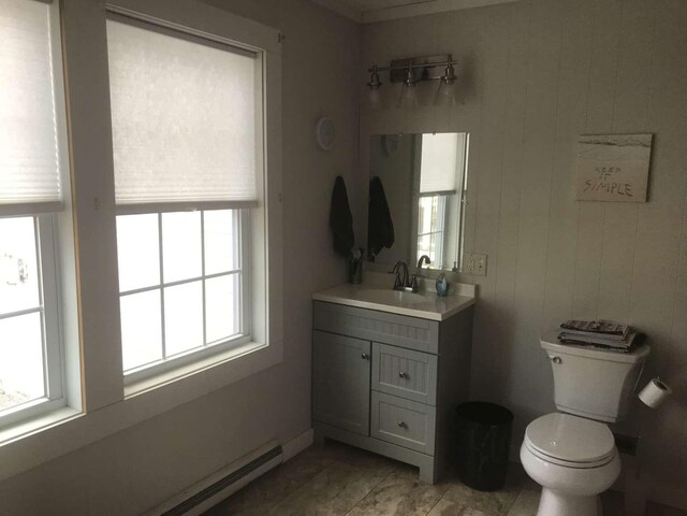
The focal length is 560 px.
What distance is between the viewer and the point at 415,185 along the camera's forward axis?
3.16 metres

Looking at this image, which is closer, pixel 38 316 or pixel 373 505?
pixel 38 316

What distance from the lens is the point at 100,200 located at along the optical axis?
1971 millimetres

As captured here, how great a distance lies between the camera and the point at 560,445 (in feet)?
7.39

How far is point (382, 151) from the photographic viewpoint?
10.7ft

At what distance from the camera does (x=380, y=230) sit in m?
3.31

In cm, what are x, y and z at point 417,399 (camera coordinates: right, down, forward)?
(37, 70, 280)

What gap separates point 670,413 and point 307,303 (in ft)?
6.01

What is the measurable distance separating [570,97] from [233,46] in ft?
5.21

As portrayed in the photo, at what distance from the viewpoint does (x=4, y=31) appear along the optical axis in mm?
1695

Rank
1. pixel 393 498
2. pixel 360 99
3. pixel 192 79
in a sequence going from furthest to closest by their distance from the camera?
pixel 360 99
pixel 393 498
pixel 192 79

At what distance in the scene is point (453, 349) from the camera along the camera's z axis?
9.37 feet

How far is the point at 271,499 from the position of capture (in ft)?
8.68

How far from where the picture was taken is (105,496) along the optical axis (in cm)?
213

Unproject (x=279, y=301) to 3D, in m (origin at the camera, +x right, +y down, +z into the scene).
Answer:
(-0.32, 0.22, 2.82)

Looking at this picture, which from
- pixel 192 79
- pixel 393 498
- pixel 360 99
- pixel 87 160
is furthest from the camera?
pixel 360 99

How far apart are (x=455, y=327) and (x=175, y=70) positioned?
69.1 inches

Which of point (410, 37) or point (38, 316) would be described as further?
point (410, 37)

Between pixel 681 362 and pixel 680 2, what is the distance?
1.58m

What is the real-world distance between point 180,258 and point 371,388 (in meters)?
1.22

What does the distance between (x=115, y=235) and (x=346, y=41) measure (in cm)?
177

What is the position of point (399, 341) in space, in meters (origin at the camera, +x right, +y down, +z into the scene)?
(0.28, 0.41, 2.81)

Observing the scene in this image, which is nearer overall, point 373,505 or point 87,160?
point 87,160
